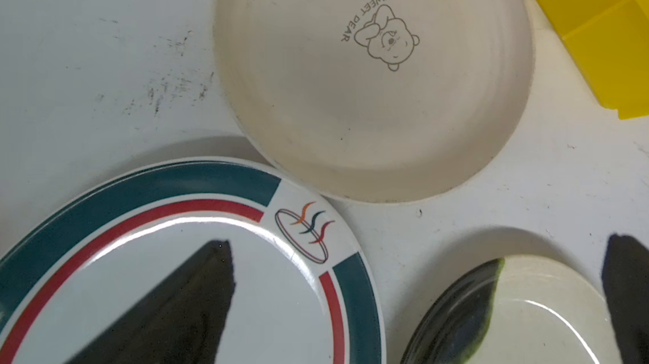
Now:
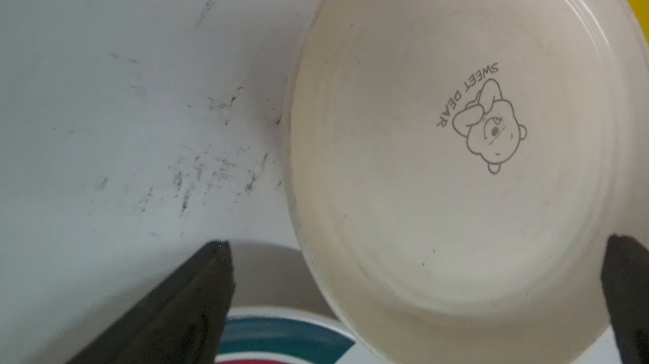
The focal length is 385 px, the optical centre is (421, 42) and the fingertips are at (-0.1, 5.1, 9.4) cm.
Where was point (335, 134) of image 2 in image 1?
[257, 53]
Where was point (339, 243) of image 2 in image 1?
[270, 123]
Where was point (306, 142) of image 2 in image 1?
[238, 59]
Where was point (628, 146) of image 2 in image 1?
[509, 38]
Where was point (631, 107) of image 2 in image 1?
[506, 8]
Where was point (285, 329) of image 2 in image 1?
[228, 173]
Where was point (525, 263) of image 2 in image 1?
[429, 133]
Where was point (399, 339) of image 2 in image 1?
[320, 179]
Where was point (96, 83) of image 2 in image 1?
[91, 38]
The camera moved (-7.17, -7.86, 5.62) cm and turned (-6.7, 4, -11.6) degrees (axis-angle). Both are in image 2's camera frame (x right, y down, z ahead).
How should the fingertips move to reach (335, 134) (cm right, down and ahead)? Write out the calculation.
Match in image 1: (257, 53)
Lens distortion: small
Without the rotation = (257, 53) rotated by (6.7, -4, 11.6) degrees = (229, -30)
Parallax in y = -30 - 134 = -164 px
Pixels from centre = -30 - 42 = -72 px
Depth = (focal length * move down - pixels from centre * move ahead) / parallax = (385 * (-7.86) - (-72) * 5.62) / (-164) = (-3026.1 - (-404.64)) / (-164) = -2621.46 / (-164) = 16.0 cm
Right of the camera ~ -3.6 cm
Down from the camera ~ 3.6 cm
From the fingertips = (right, down, depth) - fingertips = (-3.6, 3.6, 16.0) - (-0.1, 5.1, 9.4) = (-3.5, -1.5, 6.6) cm
Between the fingers? no
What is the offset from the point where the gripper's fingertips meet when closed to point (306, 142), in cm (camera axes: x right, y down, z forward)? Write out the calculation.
Match in image 1: (238, 59)
Lens distortion: small
Without the rotation = (238, 59) rotated by (6.7, -4, 11.6) degrees = (207, -28)
Parallax in y = -28 - 142 = -170 px
Pixels from centre = -28 - 42 = -70 px
Depth = (focal length * move down - pixels from centre * move ahead) / parallax = (385 * (-7.86) - (-70) * 5.62) / (-170) = (-3026.1 - (-393.4)) / (-170) = -2632.7 / (-170) = 15.5 cm
Right of the camera ~ -4.6 cm
Down from the camera ~ 3.8 cm
From the fingertips = (right, down, depth) - fingertips = (-4.6, 3.8, 15.5) - (-0.1, 5.1, 9.4) = (-4.5, -1.3, 6.1) cm
Between the fingers? no
